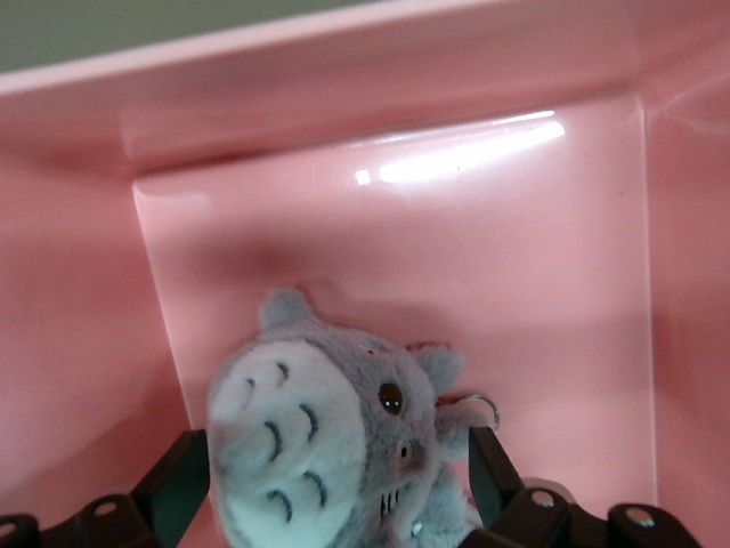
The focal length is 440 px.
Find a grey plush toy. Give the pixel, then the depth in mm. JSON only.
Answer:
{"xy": [332, 438], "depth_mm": 136}

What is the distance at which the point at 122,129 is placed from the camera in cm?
12.8

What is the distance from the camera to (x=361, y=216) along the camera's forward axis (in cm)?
18.7

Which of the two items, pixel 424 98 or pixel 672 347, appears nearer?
pixel 424 98

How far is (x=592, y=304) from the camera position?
189 millimetres

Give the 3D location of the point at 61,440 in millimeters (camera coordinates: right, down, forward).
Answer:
(-103, 55, 147)

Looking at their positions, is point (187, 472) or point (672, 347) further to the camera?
point (672, 347)

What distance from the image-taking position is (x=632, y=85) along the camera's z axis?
6.45 inches

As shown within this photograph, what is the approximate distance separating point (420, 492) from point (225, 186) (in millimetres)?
143

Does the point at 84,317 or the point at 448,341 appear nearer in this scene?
the point at 84,317

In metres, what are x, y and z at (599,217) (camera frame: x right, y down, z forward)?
(0.096, -0.024, 0.181)

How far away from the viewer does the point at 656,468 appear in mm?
200

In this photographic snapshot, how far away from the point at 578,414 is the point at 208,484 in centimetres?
15.8

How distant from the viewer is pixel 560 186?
0.18 meters

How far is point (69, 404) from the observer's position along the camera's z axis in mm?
152

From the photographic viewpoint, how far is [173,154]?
16.9 centimetres

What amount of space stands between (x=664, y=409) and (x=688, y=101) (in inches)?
4.89

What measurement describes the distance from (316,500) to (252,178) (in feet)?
0.41
